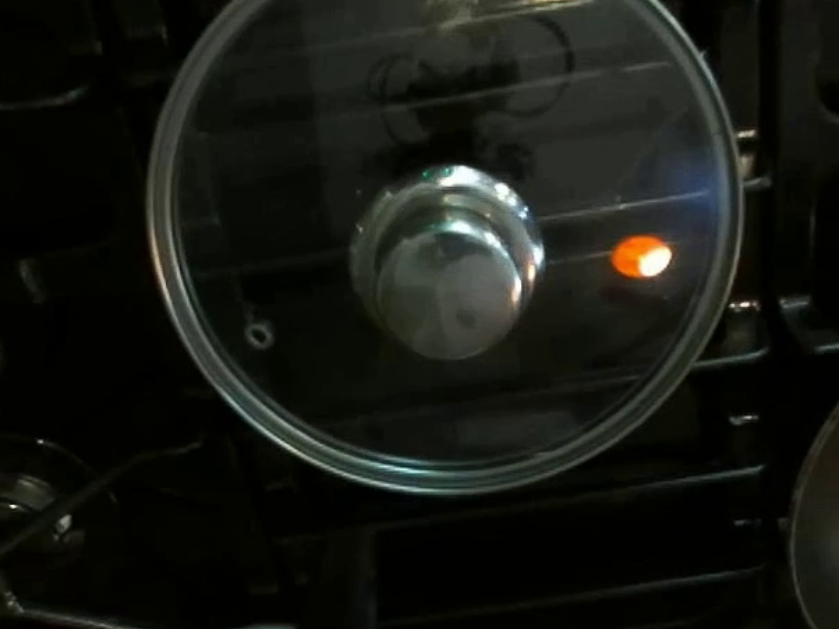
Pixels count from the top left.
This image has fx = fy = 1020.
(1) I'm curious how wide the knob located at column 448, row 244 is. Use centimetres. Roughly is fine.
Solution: approx. 6 cm
